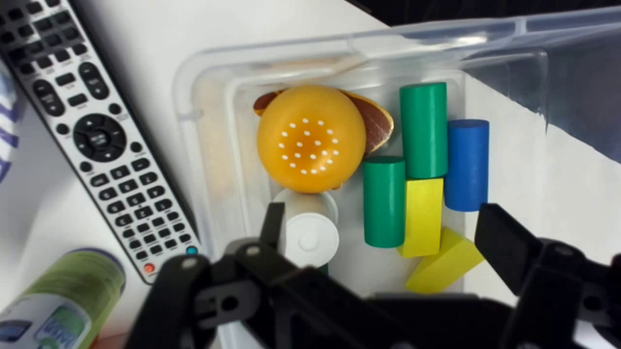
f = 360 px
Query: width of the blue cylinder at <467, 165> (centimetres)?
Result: Approx. 2.6 cm
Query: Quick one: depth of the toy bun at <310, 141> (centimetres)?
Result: Approx. 21.0 cm
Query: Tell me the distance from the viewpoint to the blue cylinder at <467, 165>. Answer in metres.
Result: Approx. 0.238 m
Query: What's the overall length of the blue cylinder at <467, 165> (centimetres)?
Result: Approx. 6.4 cm
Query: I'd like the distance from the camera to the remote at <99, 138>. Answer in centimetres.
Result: Approx. 20.8 cm
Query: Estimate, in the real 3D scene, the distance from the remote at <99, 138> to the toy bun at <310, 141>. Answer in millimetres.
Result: Approx. 123 mm
